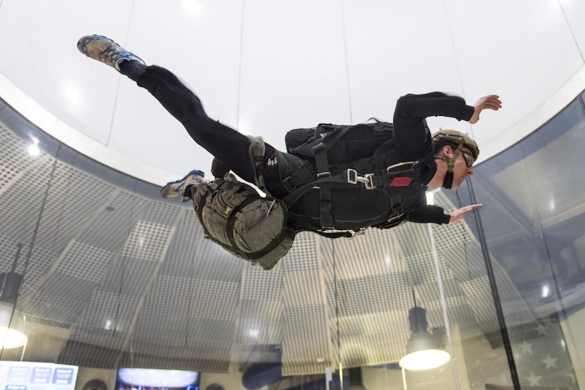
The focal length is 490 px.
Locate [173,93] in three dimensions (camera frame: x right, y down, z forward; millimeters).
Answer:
(-433, -373, 1824)

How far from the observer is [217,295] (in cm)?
415

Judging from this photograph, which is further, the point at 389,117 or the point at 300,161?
the point at 389,117

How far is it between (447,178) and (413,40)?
2176 millimetres

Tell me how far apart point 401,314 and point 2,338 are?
9.42ft

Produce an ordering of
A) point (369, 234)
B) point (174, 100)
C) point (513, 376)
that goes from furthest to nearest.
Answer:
point (369, 234), point (513, 376), point (174, 100)

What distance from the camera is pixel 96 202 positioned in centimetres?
353

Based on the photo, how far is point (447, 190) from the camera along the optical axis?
140 inches

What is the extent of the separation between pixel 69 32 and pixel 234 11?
1.22m

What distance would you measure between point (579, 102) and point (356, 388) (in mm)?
2861

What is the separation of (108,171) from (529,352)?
3047mm

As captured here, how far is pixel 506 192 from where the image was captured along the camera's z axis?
344 cm

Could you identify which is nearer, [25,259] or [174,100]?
[174,100]

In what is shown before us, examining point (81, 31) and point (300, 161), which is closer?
point (300, 161)

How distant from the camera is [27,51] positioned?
3.08 meters

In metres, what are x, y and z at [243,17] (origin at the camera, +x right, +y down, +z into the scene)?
(-0.38, -1.40, 3.89)

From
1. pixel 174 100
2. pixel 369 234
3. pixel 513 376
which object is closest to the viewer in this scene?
pixel 174 100

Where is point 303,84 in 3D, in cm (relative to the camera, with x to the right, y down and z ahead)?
(9, -88, 389)

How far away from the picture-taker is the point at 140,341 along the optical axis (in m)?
4.14

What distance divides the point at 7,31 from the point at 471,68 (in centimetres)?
308

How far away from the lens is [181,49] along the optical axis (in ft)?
12.1

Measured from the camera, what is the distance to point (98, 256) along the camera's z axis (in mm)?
3758

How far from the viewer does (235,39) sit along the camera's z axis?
386 centimetres
